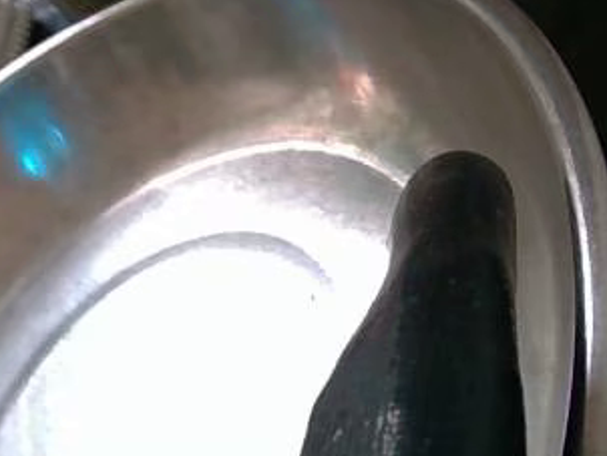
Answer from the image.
In camera coordinates, pixel (413,318) has a depth of 6.8 centimetres.
Of pixel (344,37) and pixel (378,412), the camera is farther from pixel (344,37).
Between pixel (591,157) and pixel (75,390), the one closer to the camera is pixel (591,157).
The camera is separated from pixel (274,418) by 13.9 centimetres.
Pixel (312,320) has a depth from the camera of 14.6 centimetres.
